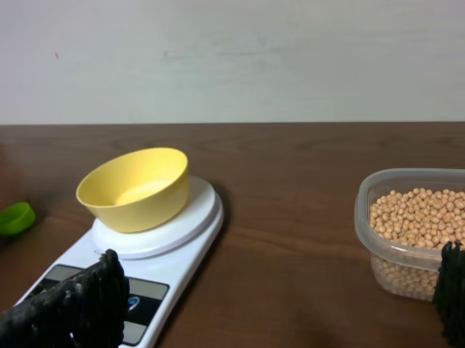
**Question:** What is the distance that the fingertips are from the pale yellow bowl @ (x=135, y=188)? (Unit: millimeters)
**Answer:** 336 mm away.

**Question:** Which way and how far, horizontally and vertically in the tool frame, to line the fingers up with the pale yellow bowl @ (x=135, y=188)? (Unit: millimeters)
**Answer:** Shift 174 mm to the left and 106 mm down.

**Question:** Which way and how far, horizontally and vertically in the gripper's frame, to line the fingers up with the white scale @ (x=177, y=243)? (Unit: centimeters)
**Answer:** The in-plane displacement from the gripper axis to the white scale @ (x=177, y=243) amounts to 10 cm to the left and 12 cm down.

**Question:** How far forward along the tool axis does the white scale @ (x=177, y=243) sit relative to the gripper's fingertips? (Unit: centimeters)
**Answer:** 18 cm along the approach axis.

